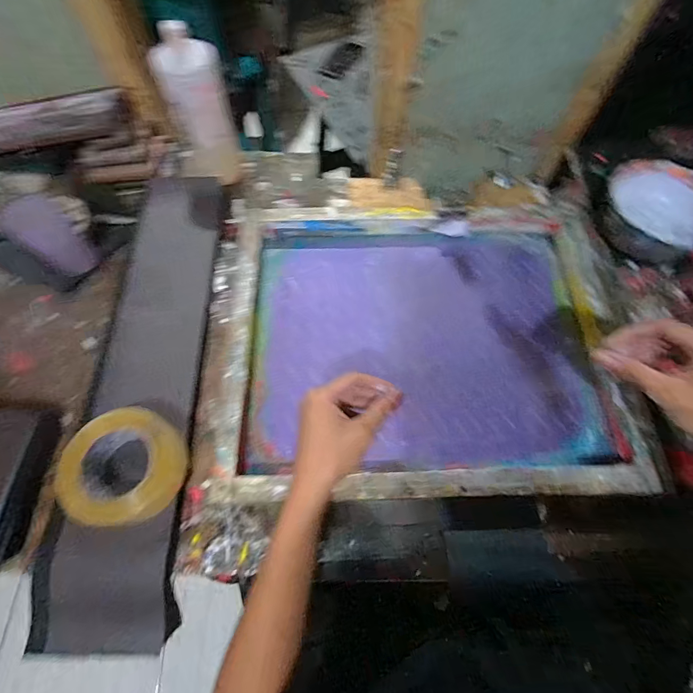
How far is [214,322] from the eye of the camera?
588 millimetres

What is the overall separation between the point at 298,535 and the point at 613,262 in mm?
648

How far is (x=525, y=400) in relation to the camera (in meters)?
0.54

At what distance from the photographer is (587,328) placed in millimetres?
562

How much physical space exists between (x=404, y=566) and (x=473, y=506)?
0.378 ft

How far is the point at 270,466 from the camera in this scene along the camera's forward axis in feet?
1.62

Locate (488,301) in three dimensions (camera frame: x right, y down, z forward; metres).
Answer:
(0.227, -0.072, 0.613)

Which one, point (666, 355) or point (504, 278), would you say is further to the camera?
point (504, 278)

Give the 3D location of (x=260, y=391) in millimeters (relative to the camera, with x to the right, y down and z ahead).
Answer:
(-120, 63, 535)

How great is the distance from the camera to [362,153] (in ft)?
3.18

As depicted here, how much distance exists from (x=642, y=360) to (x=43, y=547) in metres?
0.65

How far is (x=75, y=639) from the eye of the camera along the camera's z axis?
1.359 feet

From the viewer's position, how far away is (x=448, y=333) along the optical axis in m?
0.59

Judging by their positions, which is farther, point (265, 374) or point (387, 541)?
point (265, 374)

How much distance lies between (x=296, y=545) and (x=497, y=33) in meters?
0.73

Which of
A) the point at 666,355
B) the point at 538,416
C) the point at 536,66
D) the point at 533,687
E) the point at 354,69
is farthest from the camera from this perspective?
the point at 354,69

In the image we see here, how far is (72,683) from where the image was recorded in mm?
848

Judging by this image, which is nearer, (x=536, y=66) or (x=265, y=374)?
(x=265, y=374)

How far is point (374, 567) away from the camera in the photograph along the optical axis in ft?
1.51

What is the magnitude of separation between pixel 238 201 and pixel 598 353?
606mm

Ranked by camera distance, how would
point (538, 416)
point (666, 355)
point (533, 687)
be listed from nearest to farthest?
point (666, 355)
point (533, 687)
point (538, 416)

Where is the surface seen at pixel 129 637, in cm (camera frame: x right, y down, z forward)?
(-23.2, 31.1, 41.1)

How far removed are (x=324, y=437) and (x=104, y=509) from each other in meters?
0.28
